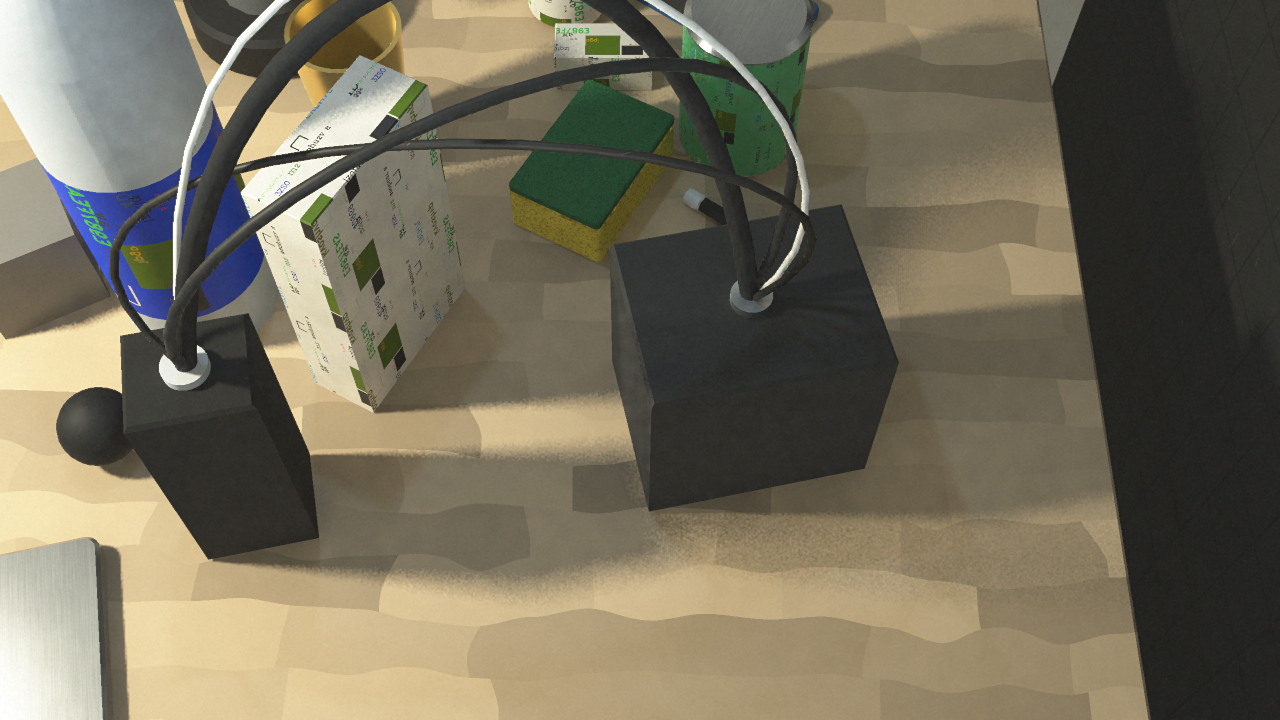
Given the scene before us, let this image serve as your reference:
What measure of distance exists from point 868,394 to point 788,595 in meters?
0.120

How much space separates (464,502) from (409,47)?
335mm

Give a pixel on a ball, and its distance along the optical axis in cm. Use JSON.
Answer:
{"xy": [93, 427], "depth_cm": 74.0}

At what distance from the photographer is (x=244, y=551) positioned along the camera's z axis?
2.441 ft

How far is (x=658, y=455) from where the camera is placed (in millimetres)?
702

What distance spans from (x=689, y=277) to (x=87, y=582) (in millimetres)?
348

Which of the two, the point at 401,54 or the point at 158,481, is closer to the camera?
the point at 158,481

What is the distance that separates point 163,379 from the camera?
0.626 metres

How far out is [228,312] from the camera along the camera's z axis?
0.785 m

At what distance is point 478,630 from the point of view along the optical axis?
2.382ft

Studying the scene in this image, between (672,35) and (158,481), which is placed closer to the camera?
(158,481)

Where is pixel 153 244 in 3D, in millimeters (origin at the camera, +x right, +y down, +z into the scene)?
(-247, -59, 714)

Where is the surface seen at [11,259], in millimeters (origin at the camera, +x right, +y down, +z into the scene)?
(-343, -55, 767)

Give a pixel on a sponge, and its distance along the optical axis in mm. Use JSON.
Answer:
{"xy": [589, 185], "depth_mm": 824}

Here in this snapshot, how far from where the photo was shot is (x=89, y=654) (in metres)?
0.706

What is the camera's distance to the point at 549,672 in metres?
0.715

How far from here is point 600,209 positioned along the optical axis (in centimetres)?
81.5

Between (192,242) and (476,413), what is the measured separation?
255 millimetres

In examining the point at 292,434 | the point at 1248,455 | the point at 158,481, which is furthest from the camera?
the point at 1248,455
